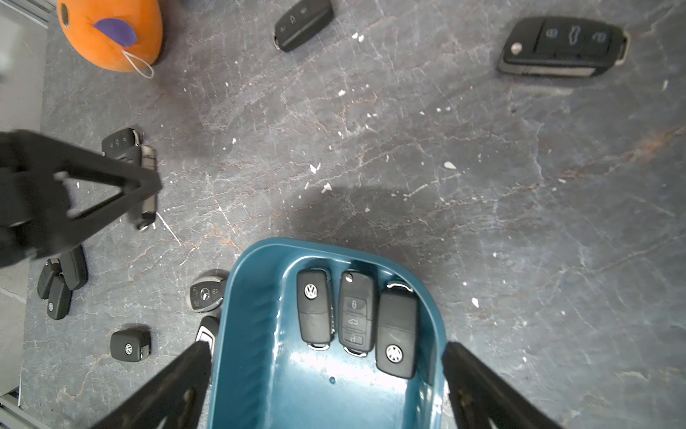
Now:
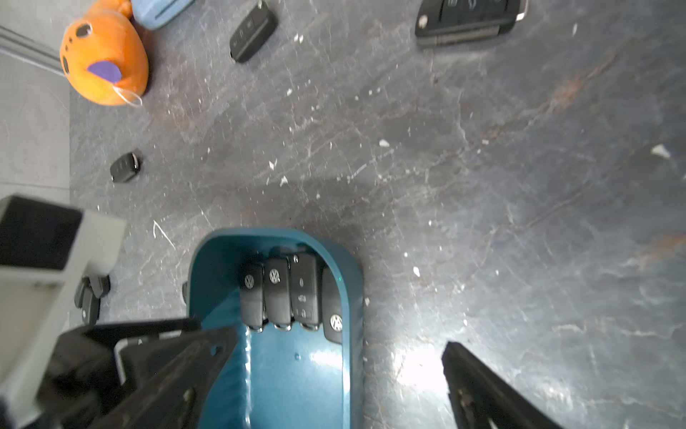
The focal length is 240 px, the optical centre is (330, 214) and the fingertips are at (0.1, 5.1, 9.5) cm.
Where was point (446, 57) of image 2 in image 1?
[527, 88]
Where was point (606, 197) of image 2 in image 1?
[681, 253]
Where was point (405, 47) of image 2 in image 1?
[482, 70]
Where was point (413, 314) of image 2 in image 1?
[468, 346]
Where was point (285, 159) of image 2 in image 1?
[331, 165]
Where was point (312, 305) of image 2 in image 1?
[365, 330]
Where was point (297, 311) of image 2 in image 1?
[345, 334]
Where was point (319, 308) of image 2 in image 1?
[373, 335]
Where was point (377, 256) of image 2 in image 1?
[432, 281]
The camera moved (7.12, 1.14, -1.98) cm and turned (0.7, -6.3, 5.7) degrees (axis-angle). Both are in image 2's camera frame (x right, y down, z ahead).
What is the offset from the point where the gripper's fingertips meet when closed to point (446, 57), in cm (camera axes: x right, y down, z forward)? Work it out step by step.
In image 1: (527, 88)
Lens distortion: small
Without the rotation = (527, 88) rotated by (-0.7, 6.3, -5.7) degrees = (559, 57)
Disparity in x = 559 - 446 = 113 px
Pixels from centre = 559 - 330 = 229 px
Depth = (focal length × move right - pixels from centre × move ahead) / disparity = (240 × 7.12 - 229 × (-1.98)) / 113 = (1708.8 - (-453.42)) / 113 = 2162.22 / 113 = 19.1 cm
Right of the camera ≈ 9.3 cm
Down from the camera ≈ -11.6 cm
Offset = (right, down, depth) - fingertips = (9.3, -11.6, 19.1) - (0.1, 5.1, 9.5) = (9.2, -16.7, 9.6) cm
Between the fingers? no
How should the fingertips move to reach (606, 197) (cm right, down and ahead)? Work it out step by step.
In image 1: (681, 253)
Lens distortion: small
Without the rotation = (681, 253) rotated by (-0.7, 6.3, -5.7) degrees = (784, 220)
Disparity in x = 784 - 606 = 178 px
Pixels from centre = 784 - 330 = 454 px
Depth = (focal length × move right - pixels from centre × move ahead) / disparity = (240 × 7.12 - 454 × (-1.98)) / 178 = (1708.8 - (-898.92)) / 178 = 2607.72 / 178 = 14.7 cm
Right of the camera = (x - centre x) × depth / focal length = (606 - 330) × 14.7 / 240 = 16.9 cm
Down from the camera = (y - centre y) × depth / focal length = (197 - 214) × 14.7 / 240 = -1.0 cm
Offset = (right, down, depth) - fingertips = (16.9, -1.0, 14.7) - (0.1, 5.1, 9.5) = (16.8, -6.1, 5.2) cm
Between the fingers? no
